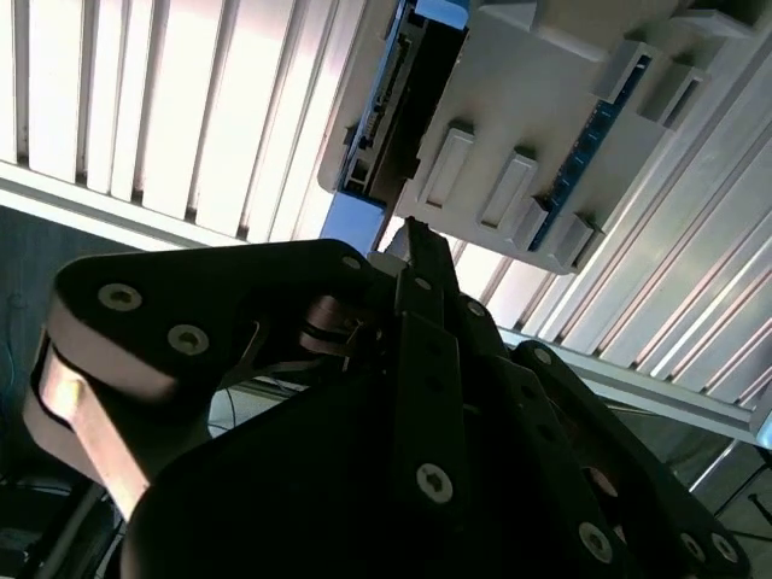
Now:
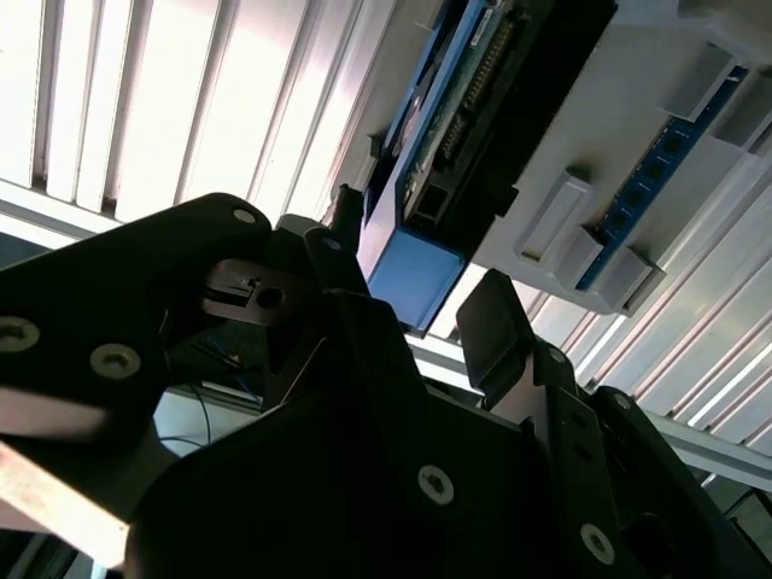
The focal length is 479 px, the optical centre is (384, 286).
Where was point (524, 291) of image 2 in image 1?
[487, 255]
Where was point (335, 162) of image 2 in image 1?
[321, 150]
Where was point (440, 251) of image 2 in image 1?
[370, 206]
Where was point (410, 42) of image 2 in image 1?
[374, 49]
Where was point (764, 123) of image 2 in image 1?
[673, 102]
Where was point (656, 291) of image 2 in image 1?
[607, 252]
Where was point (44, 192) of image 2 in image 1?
[85, 186]
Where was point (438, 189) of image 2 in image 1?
[363, 162]
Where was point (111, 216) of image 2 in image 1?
[139, 204]
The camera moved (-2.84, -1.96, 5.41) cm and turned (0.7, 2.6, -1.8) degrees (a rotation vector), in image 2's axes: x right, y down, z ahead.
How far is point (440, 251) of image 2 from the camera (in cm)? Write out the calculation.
Match in image 1: (370, 206)
Lens distortion: small
Corrected for the turn = (370, 206) rotated by (-0.7, -2.6, 1.8) degrees = (351, 211)
Shift in x = 351 - 440 = -89 px
Pixels from centre = 351 - 384 = -33 px
Depth = (focal length * move right - pixels from centre * move ahead) / shift = (479 * (-2.84) - (-33) * 5.41) / (-89) = (-1360.36 - (-178.53)) / (-89) = -1181.83 / (-89) = 13.3 cm
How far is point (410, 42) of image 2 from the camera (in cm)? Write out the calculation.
Match in image 1: (374, 49)
Lens distortion: small
Corrected for the turn = (374, 49) rotated by (-0.7, -2.6, 1.8) degrees = (360, 55)
Shift in x = 360 - 410 = -50 px
Pixels from centre = 360 - 384 = -24 px
Depth = (focal length * move right - pixels from centre * move ahead) / shift = (479 * (-2.84) - (-24) * 5.41) / (-50) = (-1360.36 - (-129.84)) / (-50) = -1230.52 / (-50) = 24.6 cm
